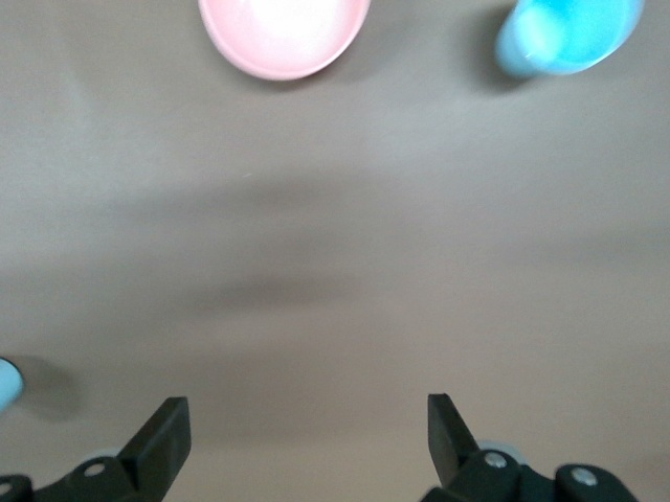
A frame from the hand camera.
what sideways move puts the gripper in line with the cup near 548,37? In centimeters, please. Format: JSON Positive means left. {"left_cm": -19.6}
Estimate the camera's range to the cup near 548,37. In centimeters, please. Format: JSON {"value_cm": 34.9}
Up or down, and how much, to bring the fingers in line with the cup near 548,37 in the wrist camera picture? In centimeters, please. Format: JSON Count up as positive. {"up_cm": 22.5}
